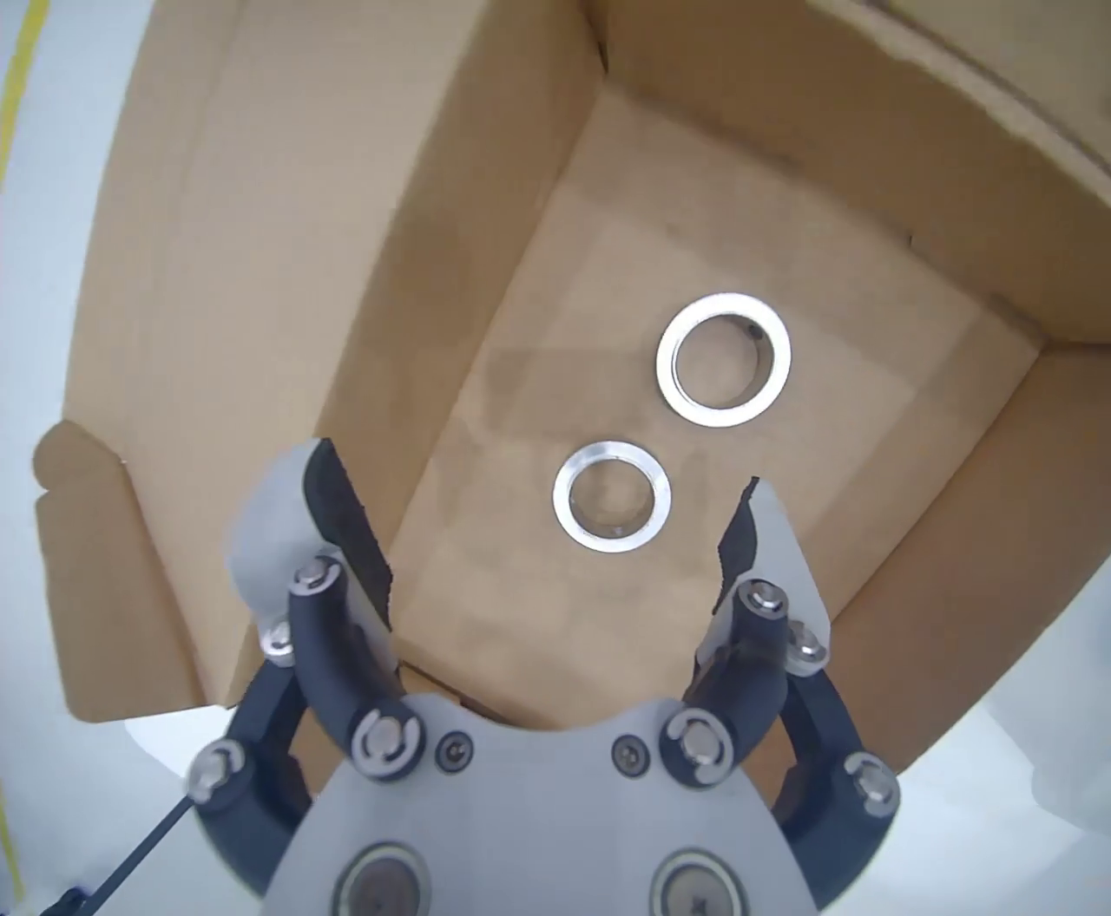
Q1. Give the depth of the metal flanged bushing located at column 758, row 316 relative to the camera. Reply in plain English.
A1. From the lens, the metal flanged bushing located at column 758, row 316 is about 15.0 cm away.

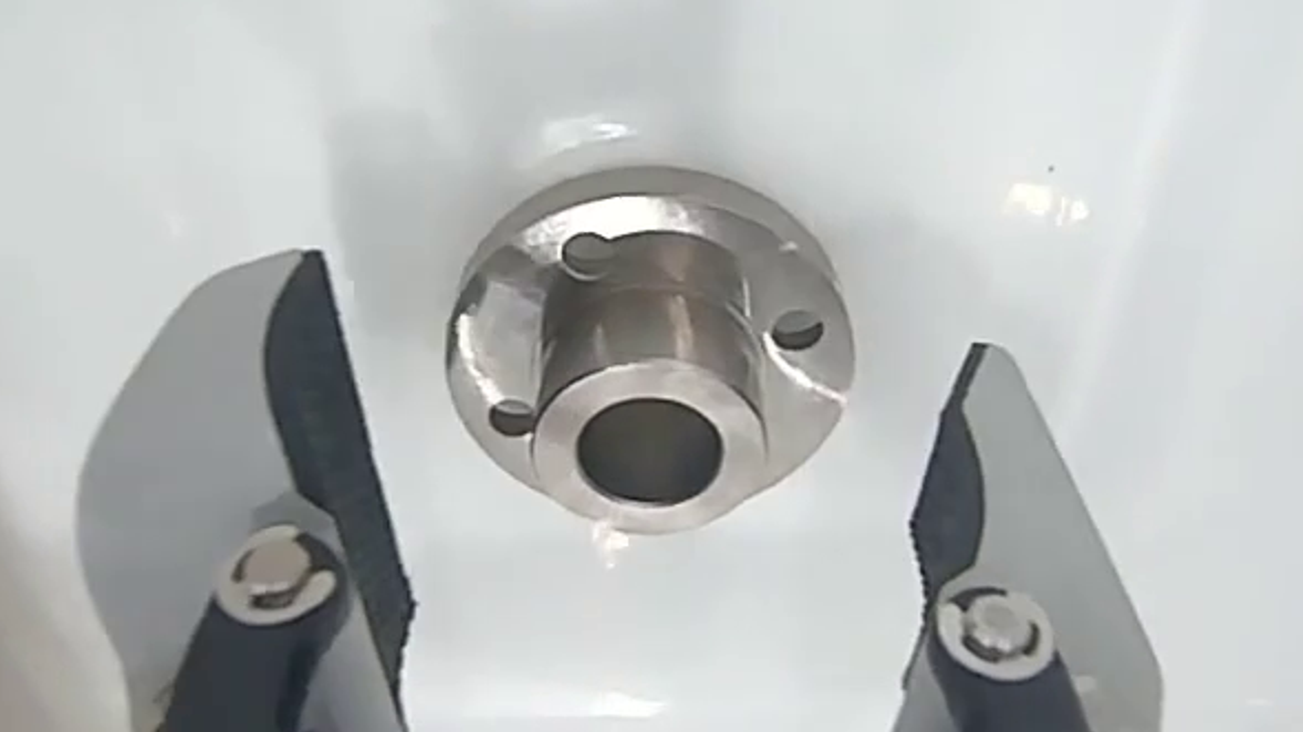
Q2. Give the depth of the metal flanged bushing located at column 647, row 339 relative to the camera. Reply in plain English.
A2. From the lens, the metal flanged bushing located at column 647, row 339 is about 12.6 cm away.

